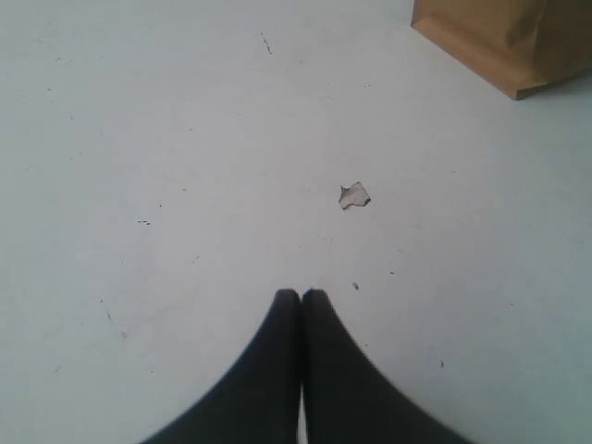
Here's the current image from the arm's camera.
[INFO] the spot at 150,417 camera range (inches): 9
[INFO] true distance the spot at 259,142 to the spot at 96,364 (inches): 7
[INFO] the spot at 96,364 camera range (inches): 9
[INFO] distance from camera to the spot at 193,82 (inches): 16
[INFO] d(the spot at 589,328, the spot at 193,82) (inches): 14
[INFO] camera range to the spot at 418,378 (inches): 9
[INFO] 3D distance between the spot at 150,417 and the spot at 585,309 (inches): 9
